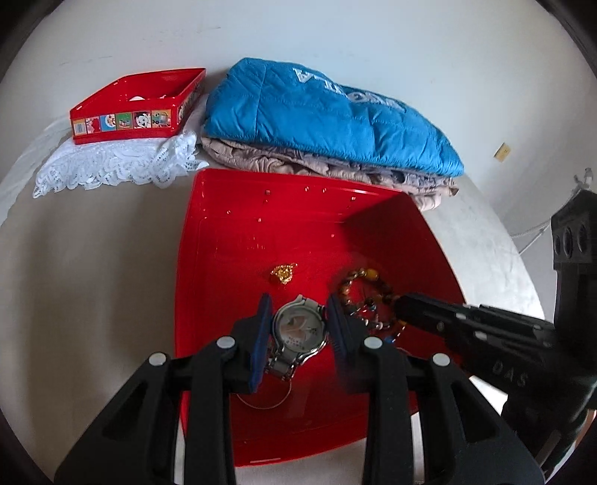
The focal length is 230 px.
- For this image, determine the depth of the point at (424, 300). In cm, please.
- 13.1 centimeters
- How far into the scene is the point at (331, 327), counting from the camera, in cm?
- 9.8 centimeters
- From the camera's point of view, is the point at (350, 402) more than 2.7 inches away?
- Yes
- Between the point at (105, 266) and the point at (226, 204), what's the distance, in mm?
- 152 millimeters
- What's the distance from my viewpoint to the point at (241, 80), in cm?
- 26.9 centimeters
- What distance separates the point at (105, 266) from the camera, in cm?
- 17.2 centimeters
